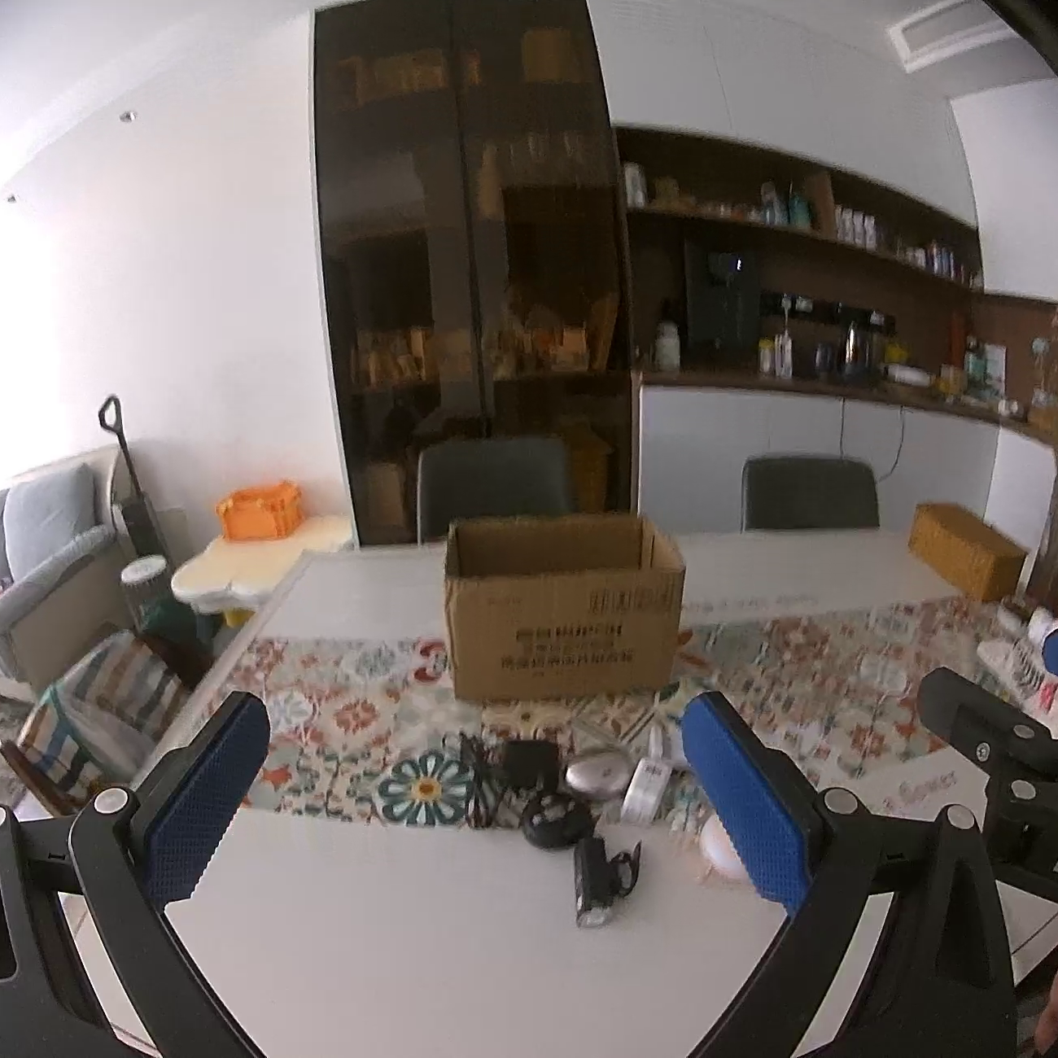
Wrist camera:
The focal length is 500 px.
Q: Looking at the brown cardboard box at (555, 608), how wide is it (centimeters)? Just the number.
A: 22.4
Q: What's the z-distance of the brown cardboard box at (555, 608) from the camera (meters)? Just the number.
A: 0.458
